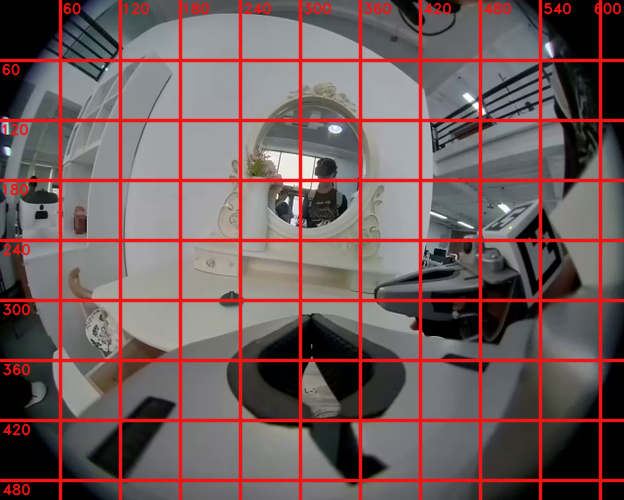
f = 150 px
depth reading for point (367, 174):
551 millimetres
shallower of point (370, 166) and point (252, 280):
Point (252, 280)
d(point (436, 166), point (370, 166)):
3088 millimetres
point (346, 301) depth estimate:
414 millimetres
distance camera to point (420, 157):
587 millimetres
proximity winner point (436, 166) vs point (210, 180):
Point (210, 180)
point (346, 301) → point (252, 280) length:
302 millimetres
